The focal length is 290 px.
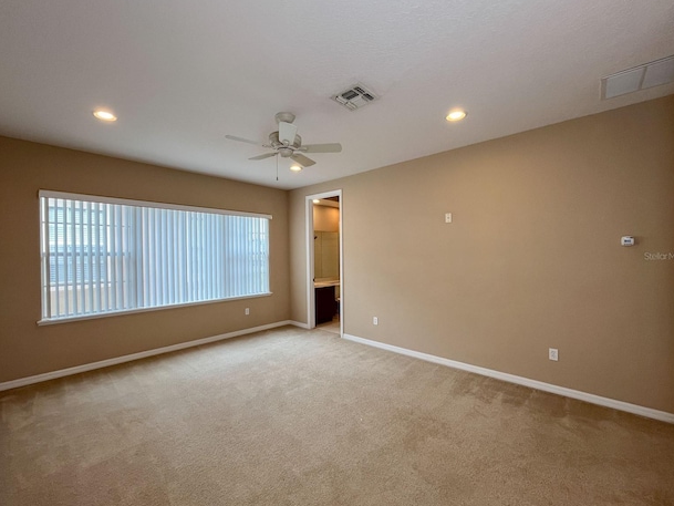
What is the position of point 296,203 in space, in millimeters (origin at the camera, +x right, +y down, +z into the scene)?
(-794, -955, 5571)

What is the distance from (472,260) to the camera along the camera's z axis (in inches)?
135

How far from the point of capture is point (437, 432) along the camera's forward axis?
2268 millimetres

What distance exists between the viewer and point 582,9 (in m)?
1.53

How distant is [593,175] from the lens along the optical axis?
8.82ft

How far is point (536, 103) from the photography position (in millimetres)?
2470

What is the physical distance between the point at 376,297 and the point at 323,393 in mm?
1790

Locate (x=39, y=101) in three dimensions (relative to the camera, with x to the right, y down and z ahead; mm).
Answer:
(-2391, -1215, 2292)

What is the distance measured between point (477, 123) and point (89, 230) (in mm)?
4511

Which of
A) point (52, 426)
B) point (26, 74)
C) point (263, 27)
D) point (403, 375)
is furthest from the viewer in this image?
point (403, 375)

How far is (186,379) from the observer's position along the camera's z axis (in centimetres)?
320

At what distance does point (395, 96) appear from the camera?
2.30 m

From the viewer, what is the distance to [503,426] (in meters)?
2.33

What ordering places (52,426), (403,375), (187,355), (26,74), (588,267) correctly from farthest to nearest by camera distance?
1. (187,355)
2. (403,375)
3. (588,267)
4. (52,426)
5. (26,74)

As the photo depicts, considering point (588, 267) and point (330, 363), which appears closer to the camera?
point (588, 267)

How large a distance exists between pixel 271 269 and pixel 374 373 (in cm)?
291

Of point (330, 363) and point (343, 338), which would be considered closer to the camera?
point (330, 363)

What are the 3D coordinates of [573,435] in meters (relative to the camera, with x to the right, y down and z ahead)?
(1.80, 1.39, 2.22)

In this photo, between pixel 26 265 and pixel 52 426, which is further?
pixel 26 265

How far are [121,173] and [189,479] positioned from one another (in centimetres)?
365

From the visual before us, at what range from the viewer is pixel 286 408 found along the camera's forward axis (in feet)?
8.58

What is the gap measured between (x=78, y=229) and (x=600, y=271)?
5520mm

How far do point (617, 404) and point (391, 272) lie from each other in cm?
255
